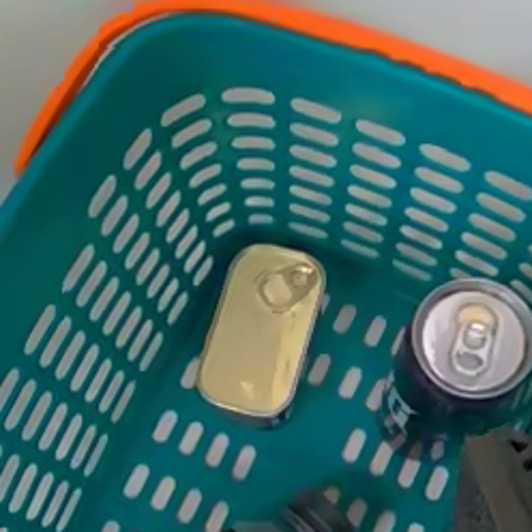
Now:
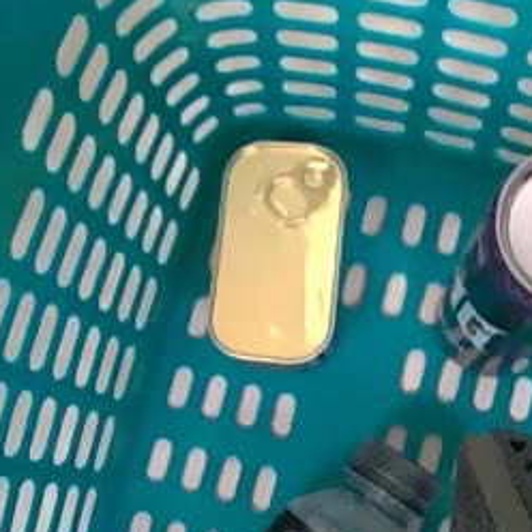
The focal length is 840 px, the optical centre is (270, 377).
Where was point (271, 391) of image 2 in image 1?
[237, 441]
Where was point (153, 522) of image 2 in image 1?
[120, 531]
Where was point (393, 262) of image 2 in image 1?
[354, 357]
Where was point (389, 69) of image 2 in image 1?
[369, 208]
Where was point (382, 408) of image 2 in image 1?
[324, 471]
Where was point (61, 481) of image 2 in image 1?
[57, 474]
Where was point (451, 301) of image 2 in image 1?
[387, 390]
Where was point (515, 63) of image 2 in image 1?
[460, 220]
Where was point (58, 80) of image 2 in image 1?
[122, 171]
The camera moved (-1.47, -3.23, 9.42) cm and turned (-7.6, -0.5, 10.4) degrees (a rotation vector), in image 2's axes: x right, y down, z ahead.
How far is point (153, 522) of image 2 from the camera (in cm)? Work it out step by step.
In image 1: (120, 531)
Lens distortion: small
With the camera's turn undone = (120, 531) rotated by (7.6, 0.5, -10.4) degrees = (150, 442)
Parallax in y = 442 − 522 = -80 px
Pixels from centre = 442 − 377 = 65 px
Depth = (focal length × move down − pixels from centre × move ahead) ÷ parallax = (840 × (-3.23) − 65 × 9.42) ÷ (-80) = (-2713.2 − 612.3) ÷ (-80) = -3325.5 ÷ (-80) = 41.6 cm
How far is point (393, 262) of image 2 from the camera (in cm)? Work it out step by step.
In image 1: (354, 357)
Lens distortion: small
With the camera's turn undone = (354, 357) rotated by (7.6, 0.5, -10.4) degrees = (347, 229)
Parallax in x = 347 − 393 = -46 px
Pixels from centre = 347 − 270 = 77 px
Depth = (focal length × move right − pixels from centre × move ahead) ÷ parallax = (840 × (-1.47) − 77 × 9.42) ÷ (-46) = (-1234.8 − 725.34) ÷ (-46) = -1960.14 ÷ (-46) = 42.6 cm
